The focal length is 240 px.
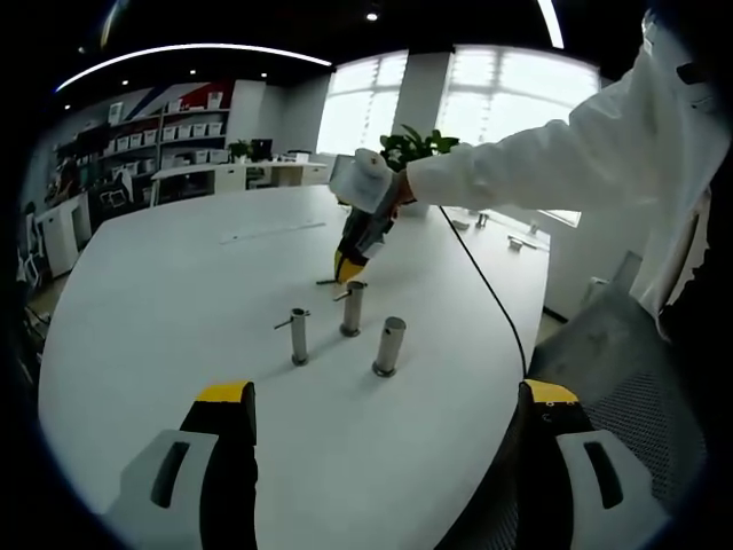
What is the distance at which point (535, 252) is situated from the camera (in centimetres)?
87.7

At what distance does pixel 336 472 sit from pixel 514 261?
0.743 m

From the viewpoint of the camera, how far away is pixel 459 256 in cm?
61.3

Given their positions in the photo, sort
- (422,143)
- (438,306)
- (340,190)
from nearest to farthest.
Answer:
(340,190), (438,306), (422,143)

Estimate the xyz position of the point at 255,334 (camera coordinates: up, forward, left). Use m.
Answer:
(-0.063, 0.251, 0.148)

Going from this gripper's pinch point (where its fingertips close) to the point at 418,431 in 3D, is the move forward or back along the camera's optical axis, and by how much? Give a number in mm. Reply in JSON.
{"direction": "forward", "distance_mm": 71}

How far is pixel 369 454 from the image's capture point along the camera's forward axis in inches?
6.31

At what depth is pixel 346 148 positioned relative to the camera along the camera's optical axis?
11.130ft

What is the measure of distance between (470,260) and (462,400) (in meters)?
0.434

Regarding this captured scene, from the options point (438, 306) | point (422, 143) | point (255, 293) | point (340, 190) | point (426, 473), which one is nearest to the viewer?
point (426, 473)

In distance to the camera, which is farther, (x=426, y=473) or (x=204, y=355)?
(x=204, y=355)

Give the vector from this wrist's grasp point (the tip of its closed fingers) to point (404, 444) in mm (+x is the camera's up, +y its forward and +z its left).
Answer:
(-82, 58, -15)

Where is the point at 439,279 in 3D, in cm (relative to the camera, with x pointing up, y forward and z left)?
(0.3, 46.7, -11.1)

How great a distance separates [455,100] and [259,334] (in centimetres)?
294.5

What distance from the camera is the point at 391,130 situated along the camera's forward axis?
106.77 inches

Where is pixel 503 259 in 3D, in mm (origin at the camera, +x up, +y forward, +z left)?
(64, 680, -371)

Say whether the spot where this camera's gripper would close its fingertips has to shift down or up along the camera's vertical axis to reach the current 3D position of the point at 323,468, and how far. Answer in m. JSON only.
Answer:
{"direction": "down", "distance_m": 0.086}

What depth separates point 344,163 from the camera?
79.17 inches

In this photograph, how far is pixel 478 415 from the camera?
0.207m

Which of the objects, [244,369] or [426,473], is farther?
[244,369]

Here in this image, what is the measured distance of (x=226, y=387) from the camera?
83mm

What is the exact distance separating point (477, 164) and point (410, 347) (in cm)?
23.8

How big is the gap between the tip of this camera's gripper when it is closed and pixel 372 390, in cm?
11.8

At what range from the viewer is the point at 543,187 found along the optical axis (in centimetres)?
22.5

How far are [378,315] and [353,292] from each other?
3.31 inches

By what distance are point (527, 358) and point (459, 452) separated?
0.192 metres

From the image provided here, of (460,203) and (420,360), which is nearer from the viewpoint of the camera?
(420,360)
